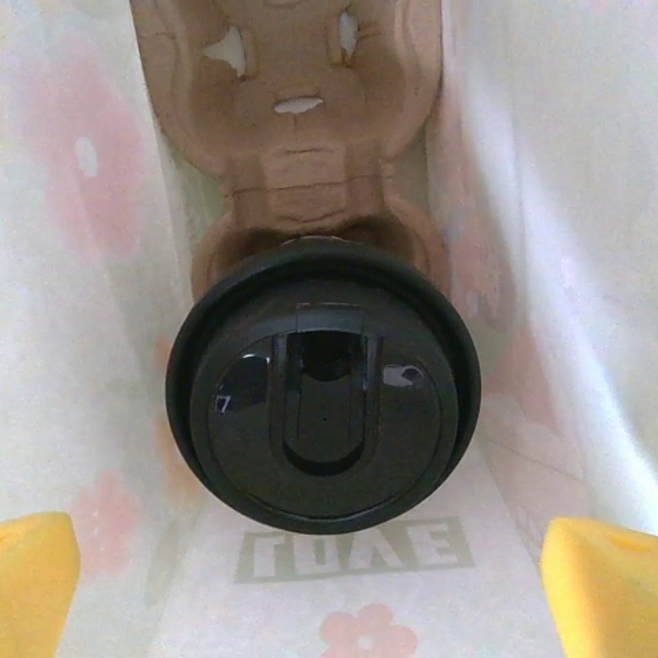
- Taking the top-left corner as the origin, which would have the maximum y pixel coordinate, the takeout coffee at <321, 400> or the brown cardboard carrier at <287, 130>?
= the takeout coffee
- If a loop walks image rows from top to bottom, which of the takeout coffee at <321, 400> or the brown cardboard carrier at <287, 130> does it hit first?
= the brown cardboard carrier
